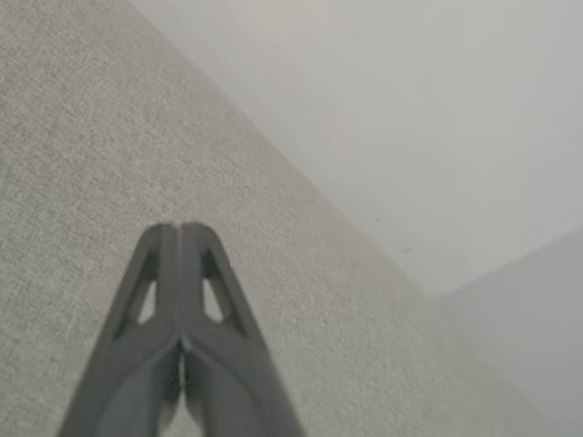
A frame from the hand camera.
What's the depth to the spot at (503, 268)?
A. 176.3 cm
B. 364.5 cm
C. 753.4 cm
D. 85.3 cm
D

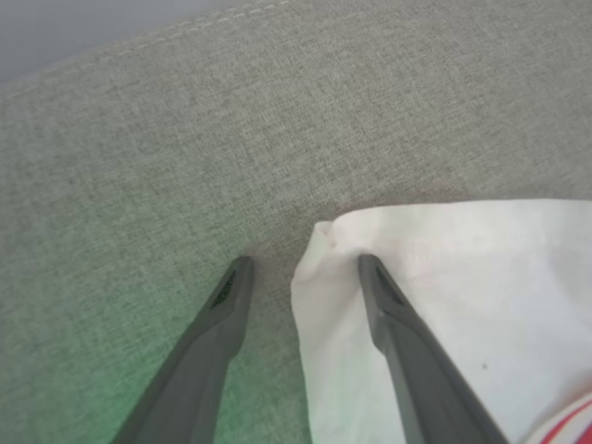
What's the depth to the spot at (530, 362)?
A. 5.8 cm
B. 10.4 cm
B

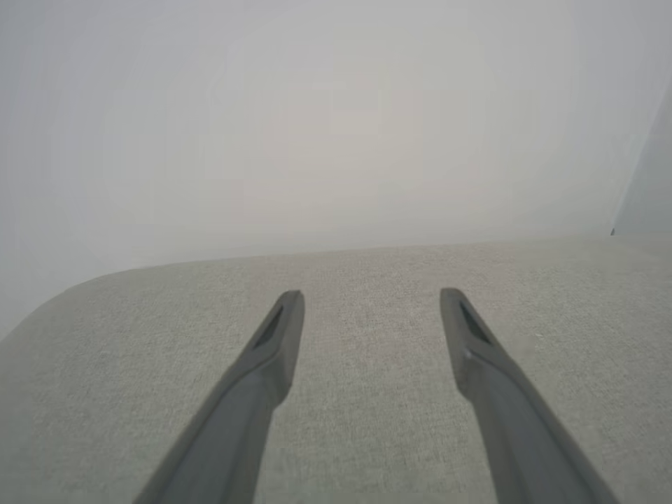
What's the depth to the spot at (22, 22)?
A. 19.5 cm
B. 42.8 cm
B

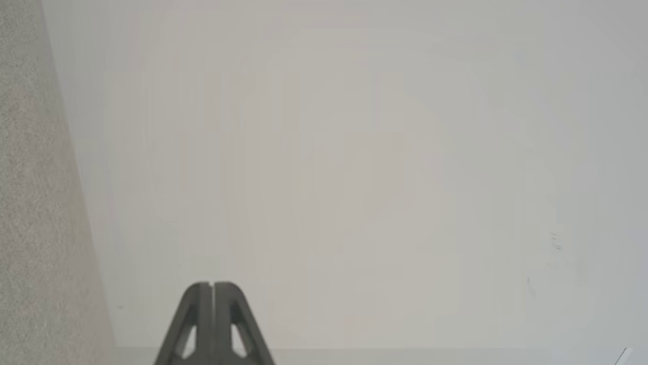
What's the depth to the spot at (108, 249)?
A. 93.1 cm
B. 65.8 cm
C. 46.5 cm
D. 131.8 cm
B

